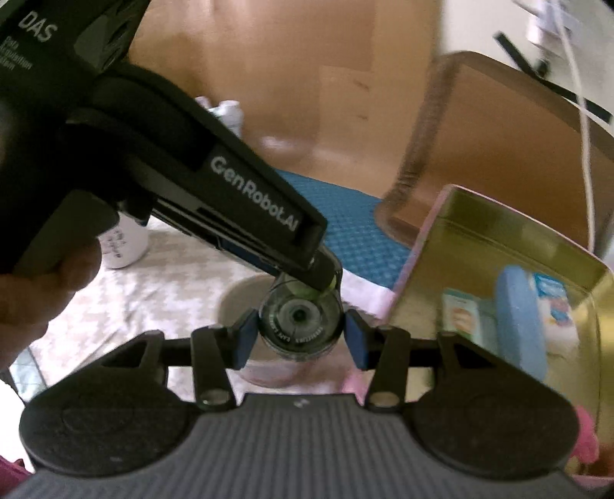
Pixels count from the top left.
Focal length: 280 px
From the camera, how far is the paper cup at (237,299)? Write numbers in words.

twenty-three centimetres

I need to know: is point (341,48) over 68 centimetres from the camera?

no

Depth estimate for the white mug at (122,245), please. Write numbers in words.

twenty-nine centimetres

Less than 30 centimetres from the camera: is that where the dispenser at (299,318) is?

yes

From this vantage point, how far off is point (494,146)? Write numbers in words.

thirty-two centimetres

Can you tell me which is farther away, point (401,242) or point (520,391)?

point (401,242)

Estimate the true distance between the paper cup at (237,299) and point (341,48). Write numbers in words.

thirty-eight centimetres

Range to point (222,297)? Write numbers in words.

twenty-two centimetres

